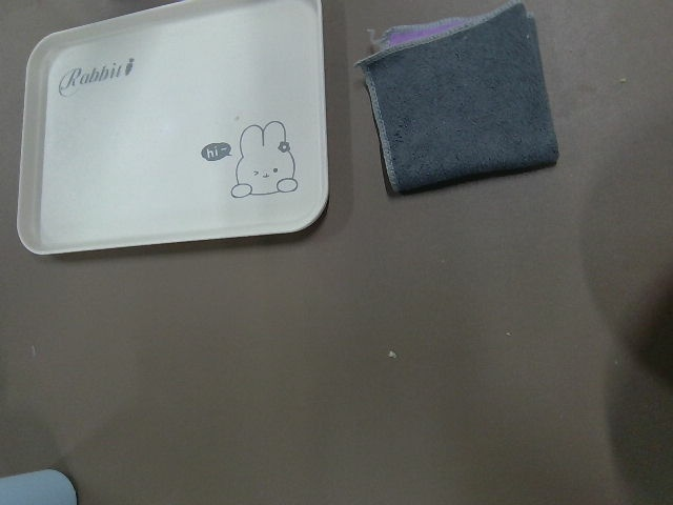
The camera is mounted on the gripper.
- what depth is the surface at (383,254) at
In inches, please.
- 14.7 inches
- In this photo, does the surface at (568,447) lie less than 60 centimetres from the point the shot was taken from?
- Yes
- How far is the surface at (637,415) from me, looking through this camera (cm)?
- 31.5 centimetres
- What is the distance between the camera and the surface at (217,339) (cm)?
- 40.2 centimetres
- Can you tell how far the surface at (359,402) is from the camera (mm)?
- 364 millimetres
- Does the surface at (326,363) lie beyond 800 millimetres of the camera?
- No
